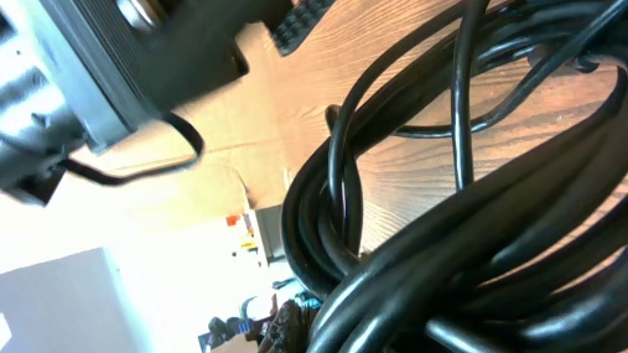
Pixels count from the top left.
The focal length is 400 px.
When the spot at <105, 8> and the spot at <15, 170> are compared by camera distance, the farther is the spot at <15, 170>.
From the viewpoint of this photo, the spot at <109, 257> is 3.722 m away.
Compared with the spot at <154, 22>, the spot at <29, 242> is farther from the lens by 0.728 m.
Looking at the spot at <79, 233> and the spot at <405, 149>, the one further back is the spot at <79, 233>.
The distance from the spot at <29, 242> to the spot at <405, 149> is 0.798 m.
